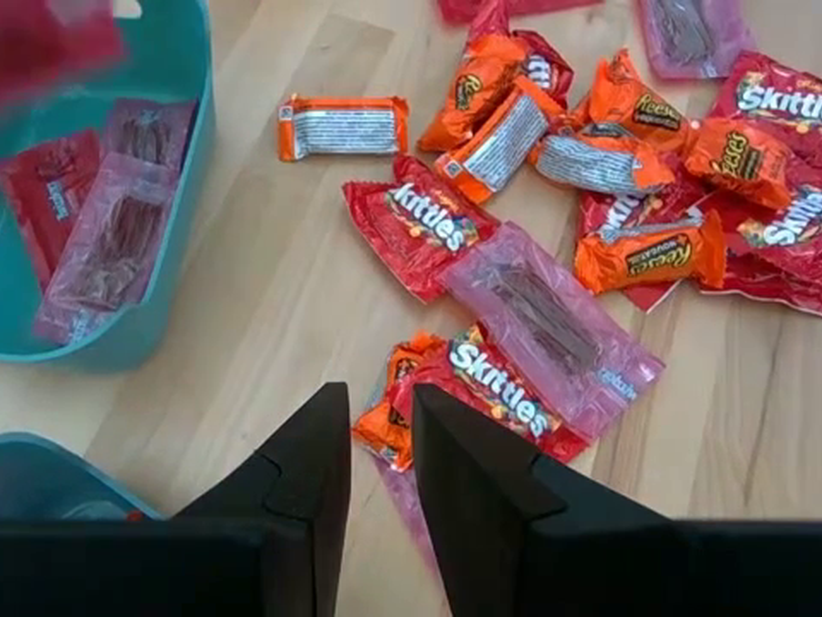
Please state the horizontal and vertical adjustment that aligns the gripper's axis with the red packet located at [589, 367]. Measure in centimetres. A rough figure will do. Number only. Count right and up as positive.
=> 12, -7
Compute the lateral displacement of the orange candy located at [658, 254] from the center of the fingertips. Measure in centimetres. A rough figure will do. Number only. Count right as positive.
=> 15
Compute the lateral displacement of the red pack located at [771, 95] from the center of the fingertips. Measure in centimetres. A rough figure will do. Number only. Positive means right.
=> 24
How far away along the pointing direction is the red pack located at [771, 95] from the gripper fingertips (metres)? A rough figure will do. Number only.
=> 0.25
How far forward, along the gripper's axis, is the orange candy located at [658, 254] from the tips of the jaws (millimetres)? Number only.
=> 178
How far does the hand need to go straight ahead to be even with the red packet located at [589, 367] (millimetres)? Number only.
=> 159
